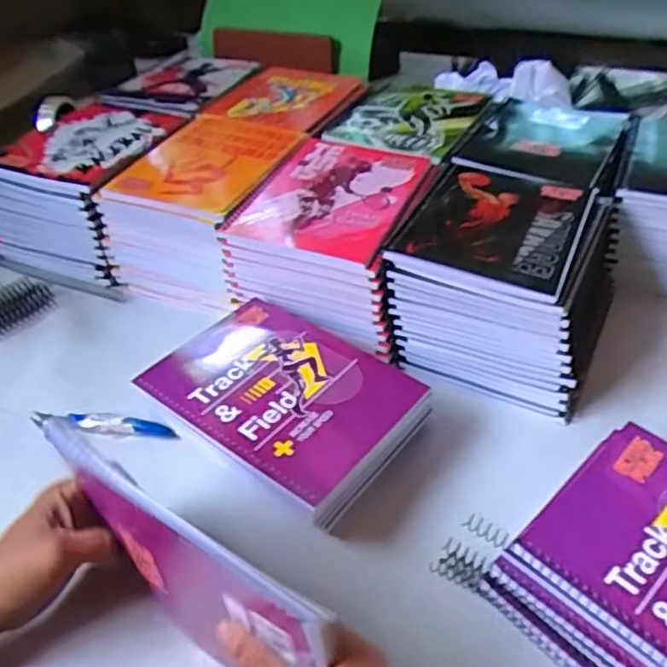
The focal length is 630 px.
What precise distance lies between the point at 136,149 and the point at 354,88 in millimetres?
306

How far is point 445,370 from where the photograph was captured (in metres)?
0.580

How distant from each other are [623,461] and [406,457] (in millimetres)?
167

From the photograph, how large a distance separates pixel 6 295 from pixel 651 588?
645 mm

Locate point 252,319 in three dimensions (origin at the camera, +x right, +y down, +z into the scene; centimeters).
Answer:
(-7.4, -1.3, 57.5)

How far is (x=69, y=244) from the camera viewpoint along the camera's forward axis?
0.691m

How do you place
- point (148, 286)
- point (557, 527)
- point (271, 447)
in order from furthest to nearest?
point (148, 286) > point (271, 447) > point (557, 527)

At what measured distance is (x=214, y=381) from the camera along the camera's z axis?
50.9cm

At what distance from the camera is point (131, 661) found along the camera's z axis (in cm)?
40.4

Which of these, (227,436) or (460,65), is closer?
(227,436)

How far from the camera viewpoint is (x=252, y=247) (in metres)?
0.580

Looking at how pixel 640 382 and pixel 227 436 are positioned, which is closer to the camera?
pixel 227 436

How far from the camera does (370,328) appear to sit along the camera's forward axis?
1.895ft

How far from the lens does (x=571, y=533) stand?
0.405 meters

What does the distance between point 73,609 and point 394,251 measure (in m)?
0.361

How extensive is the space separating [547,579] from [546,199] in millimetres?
368

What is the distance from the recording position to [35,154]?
707 millimetres

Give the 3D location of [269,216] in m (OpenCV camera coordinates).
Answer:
(-0.060, -0.110, 0.596)

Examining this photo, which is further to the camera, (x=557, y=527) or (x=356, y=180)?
(x=356, y=180)

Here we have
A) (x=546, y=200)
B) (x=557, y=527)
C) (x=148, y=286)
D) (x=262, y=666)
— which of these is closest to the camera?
(x=262, y=666)

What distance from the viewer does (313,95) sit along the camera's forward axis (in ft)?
2.716

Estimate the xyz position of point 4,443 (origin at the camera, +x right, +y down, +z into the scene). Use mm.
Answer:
(-280, 94, 541)

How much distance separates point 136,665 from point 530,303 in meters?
0.380
